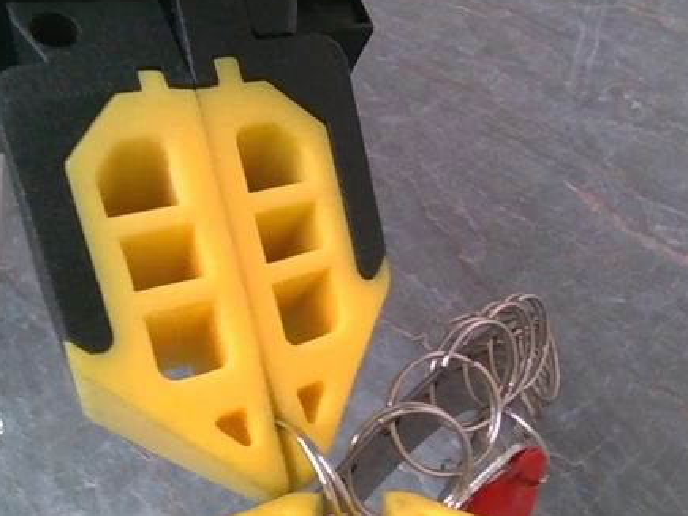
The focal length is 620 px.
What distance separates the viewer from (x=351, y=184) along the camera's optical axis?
10.4cm

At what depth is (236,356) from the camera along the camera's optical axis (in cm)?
9.2

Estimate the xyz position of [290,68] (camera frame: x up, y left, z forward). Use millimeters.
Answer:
(30, 9, 101)

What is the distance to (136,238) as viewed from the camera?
0.087m

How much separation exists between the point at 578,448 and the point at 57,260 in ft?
0.930

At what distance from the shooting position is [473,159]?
45.6 cm

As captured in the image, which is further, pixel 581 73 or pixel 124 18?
pixel 581 73

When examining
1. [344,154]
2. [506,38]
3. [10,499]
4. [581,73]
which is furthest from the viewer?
[506,38]

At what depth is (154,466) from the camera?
0.308 m

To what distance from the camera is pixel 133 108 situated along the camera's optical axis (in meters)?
0.088

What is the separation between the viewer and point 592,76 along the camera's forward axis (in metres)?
0.519

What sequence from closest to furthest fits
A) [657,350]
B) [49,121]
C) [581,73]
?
[49,121] < [657,350] < [581,73]

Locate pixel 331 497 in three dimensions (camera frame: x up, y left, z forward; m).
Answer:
(-0.037, 0.002, 0.094)

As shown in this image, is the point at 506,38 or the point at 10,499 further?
the point at 506,38

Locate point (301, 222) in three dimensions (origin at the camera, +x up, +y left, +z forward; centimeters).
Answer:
(0.6, 0.7, 10.4)

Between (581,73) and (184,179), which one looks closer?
(184,179)

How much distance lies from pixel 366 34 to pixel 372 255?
6.4cm

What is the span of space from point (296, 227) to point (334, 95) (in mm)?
23

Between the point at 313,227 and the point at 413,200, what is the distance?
0.334 m

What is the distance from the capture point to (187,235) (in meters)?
0.091

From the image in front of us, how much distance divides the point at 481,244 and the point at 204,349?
0.319 meters

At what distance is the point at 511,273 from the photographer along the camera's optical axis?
0.379 meters
